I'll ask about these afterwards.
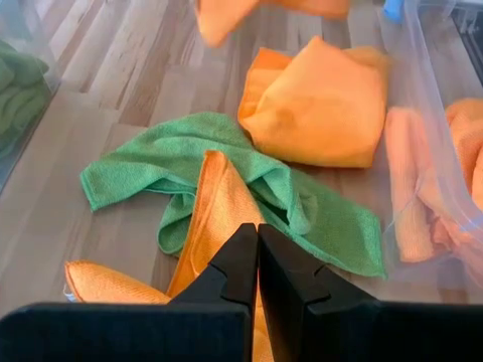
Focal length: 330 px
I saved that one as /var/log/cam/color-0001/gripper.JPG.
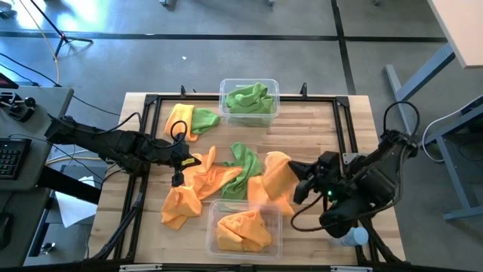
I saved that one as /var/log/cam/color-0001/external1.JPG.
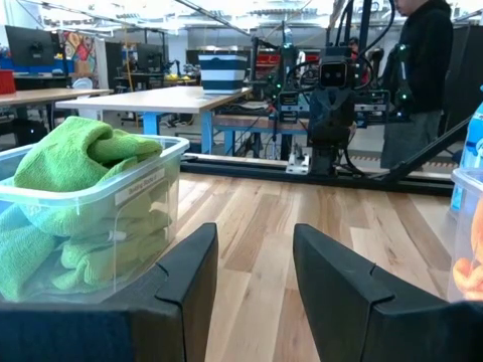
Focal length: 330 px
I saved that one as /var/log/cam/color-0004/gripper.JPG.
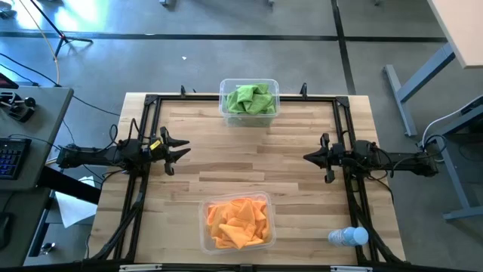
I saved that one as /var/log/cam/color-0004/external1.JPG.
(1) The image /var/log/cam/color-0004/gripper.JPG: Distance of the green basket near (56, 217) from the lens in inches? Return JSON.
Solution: {"value_in": 10.6}
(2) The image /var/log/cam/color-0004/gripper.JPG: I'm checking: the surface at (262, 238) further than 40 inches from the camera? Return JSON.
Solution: {"value": false}
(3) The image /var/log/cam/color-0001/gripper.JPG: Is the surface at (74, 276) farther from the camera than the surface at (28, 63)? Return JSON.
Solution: {"value": false}
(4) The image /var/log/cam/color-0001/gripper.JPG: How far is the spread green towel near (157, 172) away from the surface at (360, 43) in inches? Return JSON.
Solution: {"value_in": 15.3}
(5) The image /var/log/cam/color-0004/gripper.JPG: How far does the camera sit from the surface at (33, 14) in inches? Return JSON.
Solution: {"value_in": 162.7}
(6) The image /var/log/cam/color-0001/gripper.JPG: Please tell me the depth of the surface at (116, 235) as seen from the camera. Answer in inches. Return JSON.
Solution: {"value_in": 12.4}
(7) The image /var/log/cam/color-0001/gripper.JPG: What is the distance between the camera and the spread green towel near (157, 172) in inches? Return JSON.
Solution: {"value_in": 12.5}
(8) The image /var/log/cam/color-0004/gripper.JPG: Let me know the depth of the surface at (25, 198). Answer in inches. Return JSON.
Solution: {"value_in": 9.9}
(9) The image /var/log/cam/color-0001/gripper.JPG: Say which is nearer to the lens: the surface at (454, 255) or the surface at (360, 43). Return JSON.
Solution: {"value": "surface at (454, 255)"}
